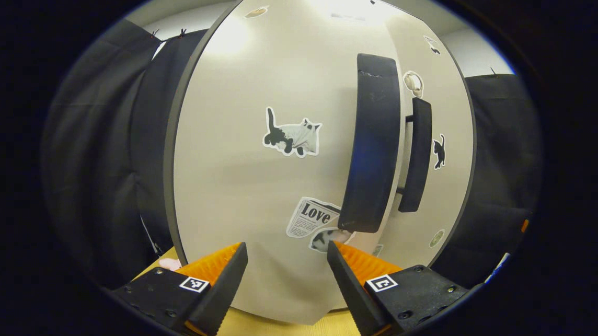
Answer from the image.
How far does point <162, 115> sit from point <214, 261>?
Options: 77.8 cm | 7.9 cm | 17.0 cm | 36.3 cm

77.8 cm

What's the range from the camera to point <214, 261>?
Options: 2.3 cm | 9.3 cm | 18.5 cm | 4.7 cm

9.3 cm

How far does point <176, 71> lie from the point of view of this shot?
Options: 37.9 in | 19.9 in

19.9 in

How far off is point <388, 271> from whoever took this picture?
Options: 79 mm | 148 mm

79 mm

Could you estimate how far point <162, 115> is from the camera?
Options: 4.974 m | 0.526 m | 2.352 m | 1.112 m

0.526 m

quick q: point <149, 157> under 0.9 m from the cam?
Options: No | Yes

Yes

